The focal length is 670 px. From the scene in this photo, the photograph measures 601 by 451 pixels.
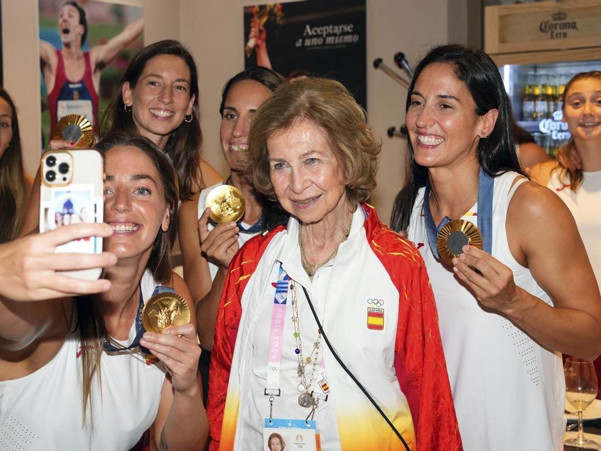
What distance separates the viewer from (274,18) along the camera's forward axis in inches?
312

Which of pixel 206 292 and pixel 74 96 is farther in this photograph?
pixel 74 96

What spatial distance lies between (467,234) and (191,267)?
1.40 metres

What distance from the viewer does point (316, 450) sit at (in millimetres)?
2141

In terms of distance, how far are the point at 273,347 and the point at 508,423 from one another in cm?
88

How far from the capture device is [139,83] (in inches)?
131

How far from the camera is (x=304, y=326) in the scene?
2227 mm

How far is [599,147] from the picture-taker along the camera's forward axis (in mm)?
4706

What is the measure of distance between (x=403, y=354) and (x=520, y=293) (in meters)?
0.43

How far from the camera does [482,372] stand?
7.75 ft

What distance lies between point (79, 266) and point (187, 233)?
1.85 metres

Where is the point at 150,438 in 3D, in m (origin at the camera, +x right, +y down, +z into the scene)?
(-0.58, 0.82, 2.58)

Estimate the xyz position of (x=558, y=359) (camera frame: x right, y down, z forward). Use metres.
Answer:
(0.97, 0.50, 2.55)

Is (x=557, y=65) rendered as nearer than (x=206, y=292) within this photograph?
No

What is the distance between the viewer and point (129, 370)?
93.5 inches

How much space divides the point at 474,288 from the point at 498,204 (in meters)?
0.40

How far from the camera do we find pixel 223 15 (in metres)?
8.16

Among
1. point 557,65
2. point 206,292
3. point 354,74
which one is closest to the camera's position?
point 206,292

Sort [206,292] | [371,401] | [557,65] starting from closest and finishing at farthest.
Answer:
1. [371,401]
2. [206,292]
3. [557,65]

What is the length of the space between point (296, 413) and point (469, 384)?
65 cm

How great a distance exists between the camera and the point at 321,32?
25.3 ft

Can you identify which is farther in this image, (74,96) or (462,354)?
(74,96)

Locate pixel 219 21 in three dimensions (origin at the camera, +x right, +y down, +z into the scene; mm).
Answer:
(-979, -2473, 8164)
